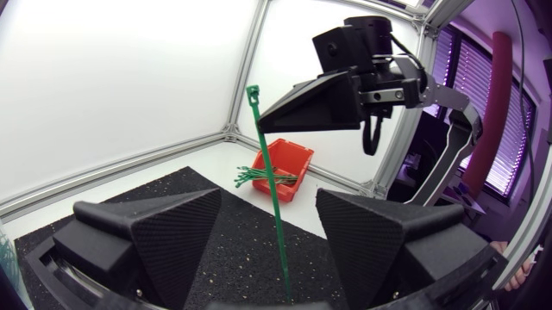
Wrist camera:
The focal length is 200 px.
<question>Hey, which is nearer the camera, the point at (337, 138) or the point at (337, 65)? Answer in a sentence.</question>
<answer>Looking at the point at (337, 138) and the point at (337, 65), what sits nearer the lens is the point at (337, 65).</answer>
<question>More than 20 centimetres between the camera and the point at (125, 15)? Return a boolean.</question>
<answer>True</answer>
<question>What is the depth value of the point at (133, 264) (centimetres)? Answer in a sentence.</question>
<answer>In this image, the depth of the point at (133, 264) is roughly 3.6 centimetres.</answer>
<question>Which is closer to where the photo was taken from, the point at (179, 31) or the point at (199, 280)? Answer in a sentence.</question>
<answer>Of the point at (179, 31) and the point at (199, 280), the lower depth value goes to the point at (199, 280).</answer>
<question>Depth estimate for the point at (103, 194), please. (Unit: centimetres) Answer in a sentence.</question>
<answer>Measured from the camera, the point at (103, 194) is 35.0 centimetres away.</answer>
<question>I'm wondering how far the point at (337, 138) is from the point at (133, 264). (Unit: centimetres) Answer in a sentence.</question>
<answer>From the point at (133, 264) to the point at (337, 138) it is 79.0 centimetres.</answer>
